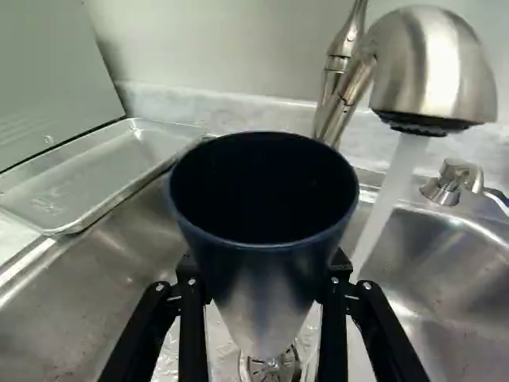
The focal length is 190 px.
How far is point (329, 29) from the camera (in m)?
0.287
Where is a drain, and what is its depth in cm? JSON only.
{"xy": [272, 369], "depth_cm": 29.1}
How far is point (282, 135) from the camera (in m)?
0.110
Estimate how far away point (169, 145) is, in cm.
38.1
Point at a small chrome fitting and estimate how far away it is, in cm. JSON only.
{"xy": [448, 182], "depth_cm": 25.9}
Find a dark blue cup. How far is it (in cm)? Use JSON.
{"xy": [261, 266], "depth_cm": 6.3}
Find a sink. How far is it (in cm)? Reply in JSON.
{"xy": [468, 270], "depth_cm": 24.1}
